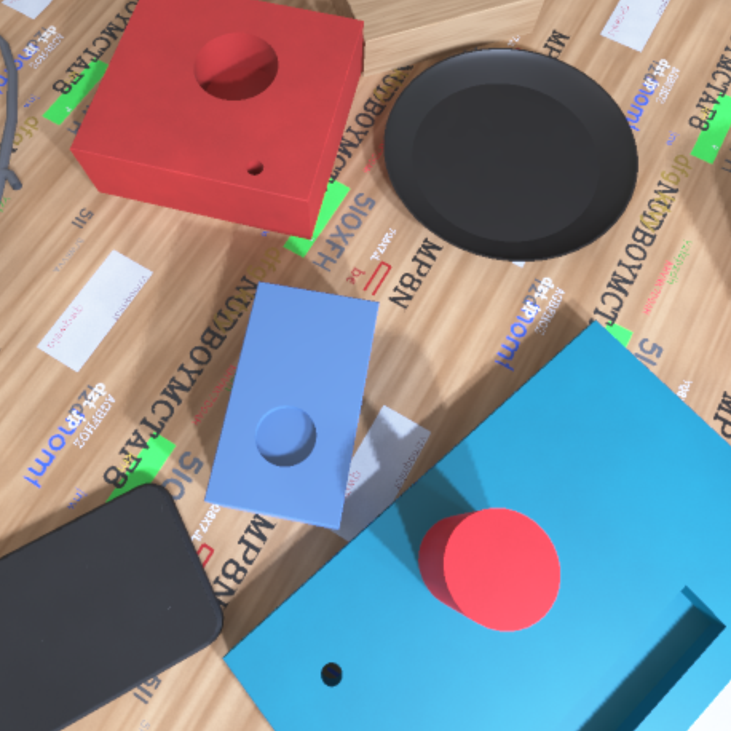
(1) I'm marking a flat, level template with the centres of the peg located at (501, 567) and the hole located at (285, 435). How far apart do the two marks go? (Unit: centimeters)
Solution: 8.6 cm
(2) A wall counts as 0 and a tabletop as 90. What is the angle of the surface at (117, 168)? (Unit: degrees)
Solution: 0 deg
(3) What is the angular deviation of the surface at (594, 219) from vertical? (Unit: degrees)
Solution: 61 deg
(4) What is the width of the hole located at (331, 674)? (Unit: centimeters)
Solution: 0.9 cm
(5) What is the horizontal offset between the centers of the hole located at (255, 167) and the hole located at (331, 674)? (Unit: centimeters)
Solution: 21.9 cm
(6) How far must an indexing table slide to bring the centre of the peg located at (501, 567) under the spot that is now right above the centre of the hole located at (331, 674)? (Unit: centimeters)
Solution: 6.8 cm
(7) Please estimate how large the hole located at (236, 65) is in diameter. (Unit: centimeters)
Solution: 4.2 cm
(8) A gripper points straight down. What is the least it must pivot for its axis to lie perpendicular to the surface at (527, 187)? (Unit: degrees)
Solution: 0 deg
